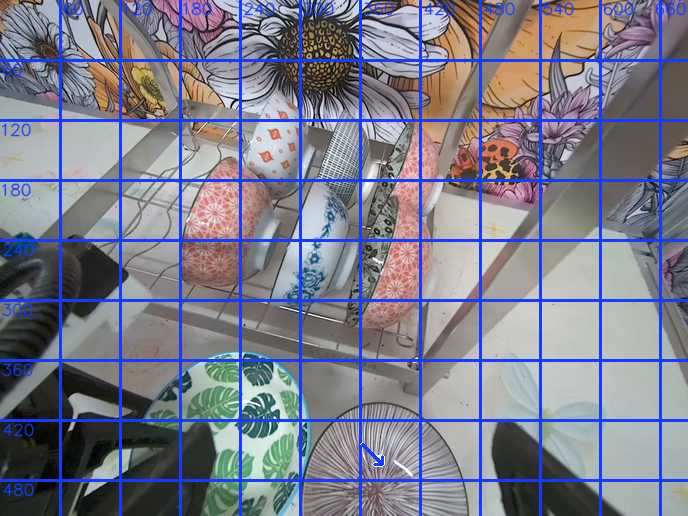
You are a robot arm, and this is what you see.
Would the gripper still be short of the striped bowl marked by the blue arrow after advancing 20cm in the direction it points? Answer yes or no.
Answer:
no
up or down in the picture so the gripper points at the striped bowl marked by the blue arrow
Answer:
down
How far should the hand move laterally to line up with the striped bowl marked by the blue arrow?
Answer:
right: 2.6cm
